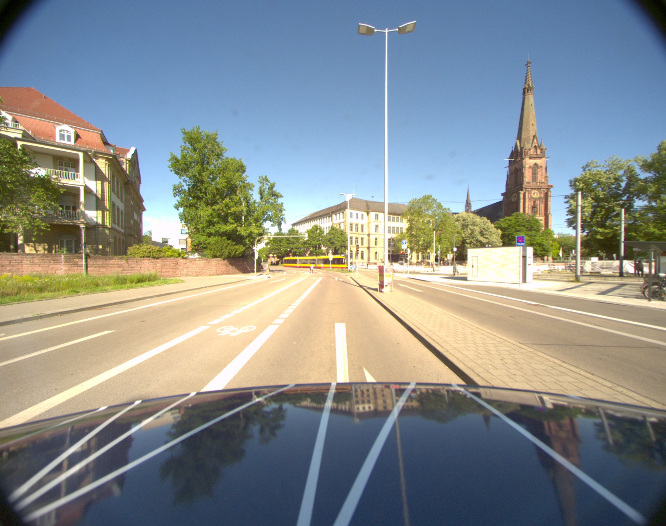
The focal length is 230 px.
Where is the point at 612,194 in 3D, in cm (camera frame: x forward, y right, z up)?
(4444, 5293, 1360)

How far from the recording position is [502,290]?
14172mm

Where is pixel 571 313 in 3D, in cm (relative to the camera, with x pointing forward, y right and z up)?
(807, 819, -165)

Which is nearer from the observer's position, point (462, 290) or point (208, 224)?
point (462, 290)

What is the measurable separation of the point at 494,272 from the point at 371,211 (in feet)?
210

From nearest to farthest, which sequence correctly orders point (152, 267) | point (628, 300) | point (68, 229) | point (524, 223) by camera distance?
point (628, 300), point (152, 267), point (68, 229), point (524, 223)

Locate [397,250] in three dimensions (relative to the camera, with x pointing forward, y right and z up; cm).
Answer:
(7213, 1957, 473)

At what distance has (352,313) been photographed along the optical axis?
7.65 m

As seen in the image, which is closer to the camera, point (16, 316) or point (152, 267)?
point (16, 316)

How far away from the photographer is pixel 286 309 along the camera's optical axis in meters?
8.77

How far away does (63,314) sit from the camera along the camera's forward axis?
8.11m

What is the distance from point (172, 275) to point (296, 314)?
23.8 meters

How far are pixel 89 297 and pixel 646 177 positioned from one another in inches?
2927

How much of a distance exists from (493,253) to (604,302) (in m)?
8.98

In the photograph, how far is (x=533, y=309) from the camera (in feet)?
28.5

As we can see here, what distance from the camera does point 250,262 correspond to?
38063mm

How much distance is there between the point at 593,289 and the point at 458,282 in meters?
7.72

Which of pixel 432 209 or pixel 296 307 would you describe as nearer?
pixel 296 307

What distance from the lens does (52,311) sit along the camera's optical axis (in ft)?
28.1

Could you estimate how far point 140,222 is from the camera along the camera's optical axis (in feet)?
167

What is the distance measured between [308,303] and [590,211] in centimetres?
5883

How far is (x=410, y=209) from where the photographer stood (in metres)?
68.5

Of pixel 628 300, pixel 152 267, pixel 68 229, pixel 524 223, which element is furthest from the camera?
pixel 524 223
